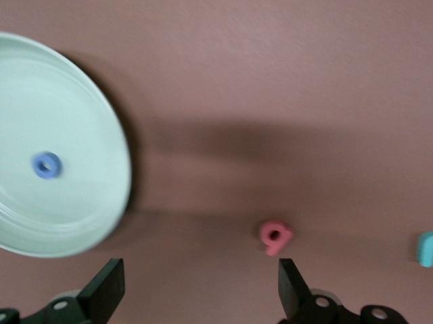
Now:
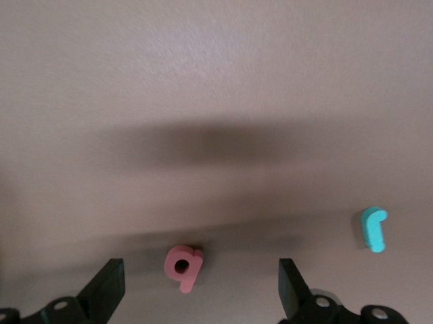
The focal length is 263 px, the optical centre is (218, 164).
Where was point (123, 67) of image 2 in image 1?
[284, 84]
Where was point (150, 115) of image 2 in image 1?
[290, 122]
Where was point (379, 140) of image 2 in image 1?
out of view
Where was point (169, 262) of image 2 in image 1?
[265, 230]
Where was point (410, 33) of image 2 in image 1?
out of view
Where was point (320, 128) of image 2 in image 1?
[411, 163]
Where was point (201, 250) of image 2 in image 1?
[292, 226]
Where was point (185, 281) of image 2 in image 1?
[272, 246]
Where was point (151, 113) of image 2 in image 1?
[291, 120]
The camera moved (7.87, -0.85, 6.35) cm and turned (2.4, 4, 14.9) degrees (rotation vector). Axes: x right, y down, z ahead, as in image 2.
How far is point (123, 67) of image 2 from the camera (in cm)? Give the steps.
In image 1: (284, 84)
Lens distortion: small
Without the rotation = (284, 84) rotated by (-2.4, -4, -14.9) degrees = (244, 85)
Parallax in x = 244 - 123 = 121 px
Pixels from centre = 244 - 218 = 26 px
Depth = (focal length * move right - pixels from centre * move ahead) / parallax = (263 * 7.87 - 26 * 6.35) / 121 = (2069.81 - 165.1) / 121 = 1904.71 / 121 = 15.7 cm
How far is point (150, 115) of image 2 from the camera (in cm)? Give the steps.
In image 1: (290, 122)
Lens distortion: small
Without the rotation = (290, 122) rotated by (-2.4, -4, -14.9) degrees = (259, 119)
Parallax in x = 259 - 150 = 109 px
Pixels from centre = 259 - 218 = 41 px
Depth = (focal length * move right - pixels from centre * move ahead) / parallax = (263 * 7.87 - 41 * 6.35) / 109 = (2069.81 - 260.35) / 109 = 1809.46 / 109 = 16.6 cm
